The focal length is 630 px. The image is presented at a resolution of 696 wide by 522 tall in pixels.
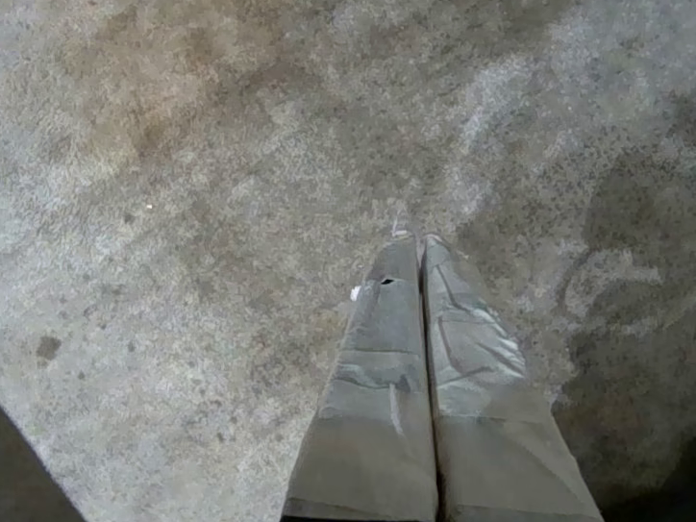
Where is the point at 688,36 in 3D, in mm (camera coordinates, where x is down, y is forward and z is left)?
(-180, 497, -274)

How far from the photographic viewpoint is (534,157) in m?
0.513

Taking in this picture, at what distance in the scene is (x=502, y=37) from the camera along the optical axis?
0.505 meters

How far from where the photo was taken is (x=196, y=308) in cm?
54.2

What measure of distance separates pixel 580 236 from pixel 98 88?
0.422 metres

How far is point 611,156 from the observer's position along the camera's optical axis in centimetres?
51.0

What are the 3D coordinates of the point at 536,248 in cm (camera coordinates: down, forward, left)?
(-1.0, 52.1, -16.0)

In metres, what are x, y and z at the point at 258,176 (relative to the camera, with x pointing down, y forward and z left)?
(-0.071, 0.527, 0.075)

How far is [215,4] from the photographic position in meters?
0.514

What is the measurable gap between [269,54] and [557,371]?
362mm

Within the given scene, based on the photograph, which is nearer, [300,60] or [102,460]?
[300,60]

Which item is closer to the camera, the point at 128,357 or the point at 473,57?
the point at 473,57

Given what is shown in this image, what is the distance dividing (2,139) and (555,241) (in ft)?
1.566

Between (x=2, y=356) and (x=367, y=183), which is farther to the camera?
(x=2, y=356)

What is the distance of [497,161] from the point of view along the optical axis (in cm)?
51.5

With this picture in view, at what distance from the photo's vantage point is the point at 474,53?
1.664 feet

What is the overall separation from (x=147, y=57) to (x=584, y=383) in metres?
0.462

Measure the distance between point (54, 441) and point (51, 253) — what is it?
0.567ft

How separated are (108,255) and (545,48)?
0.405 metres

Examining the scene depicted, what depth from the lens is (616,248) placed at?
518mm

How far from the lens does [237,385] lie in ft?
1.795
